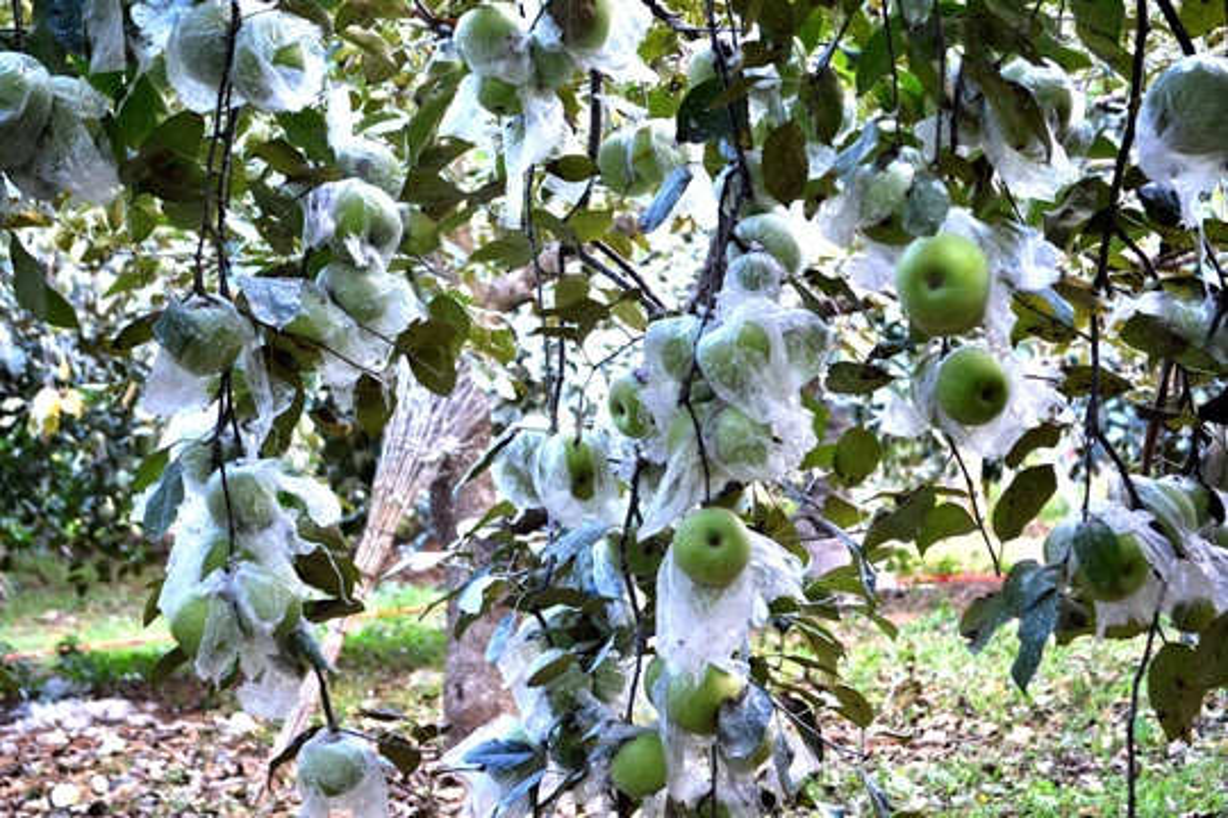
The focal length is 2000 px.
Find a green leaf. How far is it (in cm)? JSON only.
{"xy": [1174, 689], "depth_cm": 159.8}
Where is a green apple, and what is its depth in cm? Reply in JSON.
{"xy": [944, 285], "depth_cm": 139.3}
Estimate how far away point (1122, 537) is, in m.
1.572
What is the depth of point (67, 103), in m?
1.538
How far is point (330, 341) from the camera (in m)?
1.634
